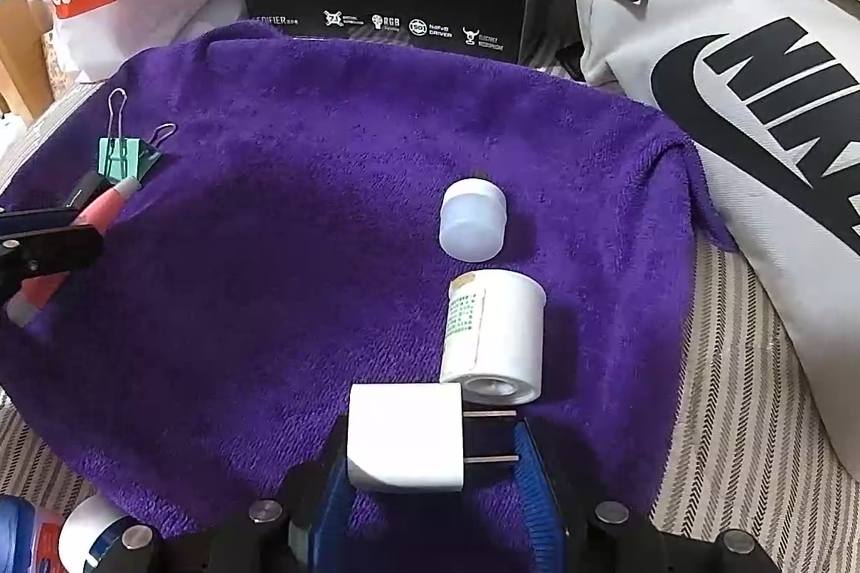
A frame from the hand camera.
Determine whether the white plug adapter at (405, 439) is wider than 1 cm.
Yes.
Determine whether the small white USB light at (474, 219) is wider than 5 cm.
No.
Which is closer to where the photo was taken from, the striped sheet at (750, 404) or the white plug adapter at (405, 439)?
The white plug adapter.
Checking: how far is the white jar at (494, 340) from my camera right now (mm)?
113 mm.
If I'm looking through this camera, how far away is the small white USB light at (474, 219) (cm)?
14.1 cm.
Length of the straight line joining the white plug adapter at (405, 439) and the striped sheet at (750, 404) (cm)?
13.1 cm.
